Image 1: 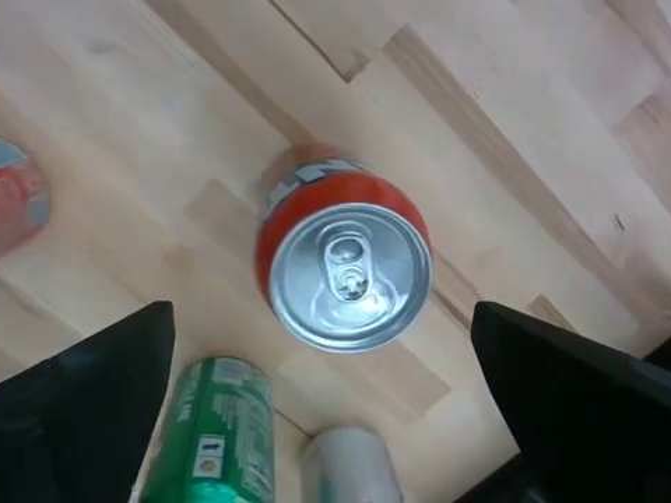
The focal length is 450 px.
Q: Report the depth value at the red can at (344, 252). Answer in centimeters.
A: 14.7 centimetres
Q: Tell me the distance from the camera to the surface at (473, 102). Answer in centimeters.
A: 25.8 centimetres
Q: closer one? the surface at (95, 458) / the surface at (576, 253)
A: the surface at (95, 458)
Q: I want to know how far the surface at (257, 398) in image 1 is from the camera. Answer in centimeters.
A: 26.6 centimetres
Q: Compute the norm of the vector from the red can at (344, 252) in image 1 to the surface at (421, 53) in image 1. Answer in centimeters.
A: 15.0 centimetres
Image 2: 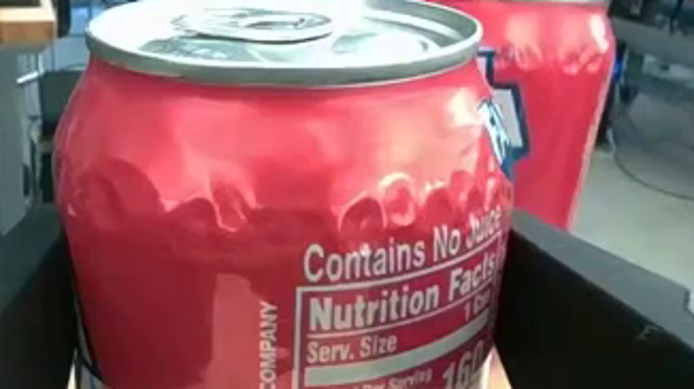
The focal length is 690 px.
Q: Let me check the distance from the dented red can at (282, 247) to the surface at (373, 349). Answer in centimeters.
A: 1.7 centimetres
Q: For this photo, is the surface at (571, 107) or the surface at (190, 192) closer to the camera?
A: the surface at (190, 192)
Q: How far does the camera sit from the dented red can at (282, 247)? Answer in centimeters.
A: 7.2 centimetres
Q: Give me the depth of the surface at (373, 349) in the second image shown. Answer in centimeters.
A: 8.0 centimetres
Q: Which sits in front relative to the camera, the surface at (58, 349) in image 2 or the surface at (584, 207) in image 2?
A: the surface at (58, 349) in image 2
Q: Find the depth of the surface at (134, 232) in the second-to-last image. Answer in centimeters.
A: 25.7 centimetres
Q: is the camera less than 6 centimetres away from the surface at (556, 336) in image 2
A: nope
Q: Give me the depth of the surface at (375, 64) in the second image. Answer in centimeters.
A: 7.5 centimetres
